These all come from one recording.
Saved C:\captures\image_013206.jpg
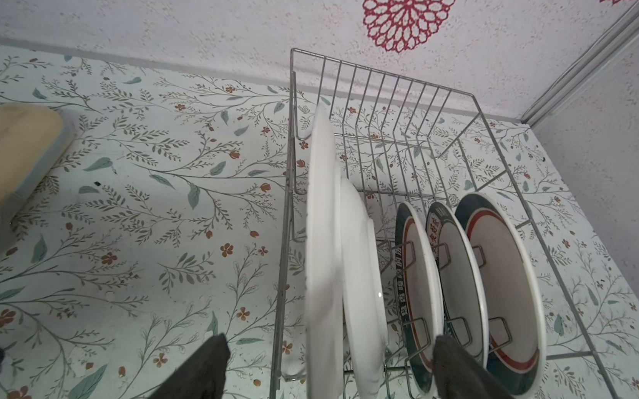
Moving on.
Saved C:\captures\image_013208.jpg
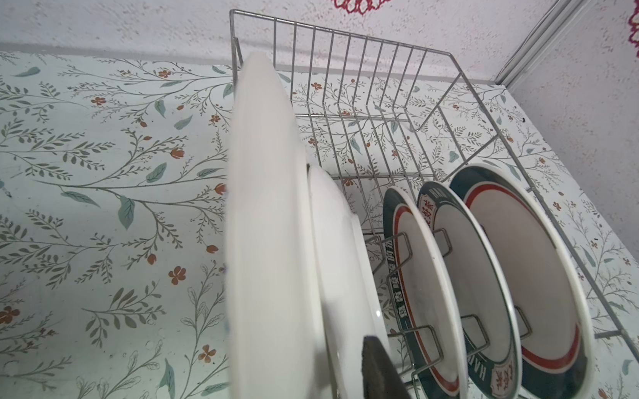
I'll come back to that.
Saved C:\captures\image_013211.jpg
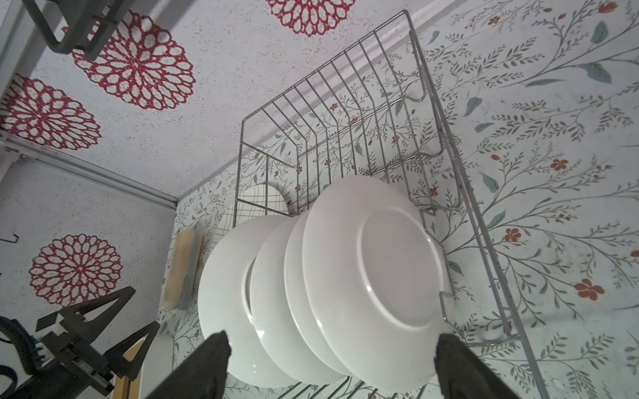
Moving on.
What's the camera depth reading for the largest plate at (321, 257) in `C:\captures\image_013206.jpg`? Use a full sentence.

The picture puts the largest plate at (321, 257) in `C:\captures\image_013206.jpg` at a depth of 5.1 in.

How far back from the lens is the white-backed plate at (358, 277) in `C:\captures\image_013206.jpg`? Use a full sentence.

Measured from the camera, the white-backed plate at (358, 277) in `C:\captures\image_013206.jpg` is 7.0 in away.

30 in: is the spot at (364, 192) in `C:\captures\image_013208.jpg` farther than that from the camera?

No.

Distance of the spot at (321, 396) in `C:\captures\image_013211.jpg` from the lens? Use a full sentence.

From the lens, the spot at (321, 396) in `C:\captures\image_013211.jpg` is about 13.9 in away.

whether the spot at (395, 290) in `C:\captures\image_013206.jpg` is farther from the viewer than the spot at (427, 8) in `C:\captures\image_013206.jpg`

No.

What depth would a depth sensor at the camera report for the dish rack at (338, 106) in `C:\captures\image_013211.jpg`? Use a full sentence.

The distance between the lens and the dish rack at (338, 106) in `C:\captures\image_013211.jpg` is 21.4 in.

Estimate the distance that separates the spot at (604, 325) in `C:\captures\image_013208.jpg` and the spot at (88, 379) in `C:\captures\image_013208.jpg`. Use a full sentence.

Going straight from the spot at (604, 325) in `C:\captures\image_013208.jpg` to the spot at (88, 379) in `C:\captures\image_013208.jpg` covers 24.2 in.

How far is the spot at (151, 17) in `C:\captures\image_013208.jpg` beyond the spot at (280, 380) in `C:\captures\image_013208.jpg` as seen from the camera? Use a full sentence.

The depth gap between the spot at (280, 380) in `C:\captures\image_013208.jpg` and the farther spot at (151, 17) in `C:\captures\image_013208.jpg` is 13.7 in.

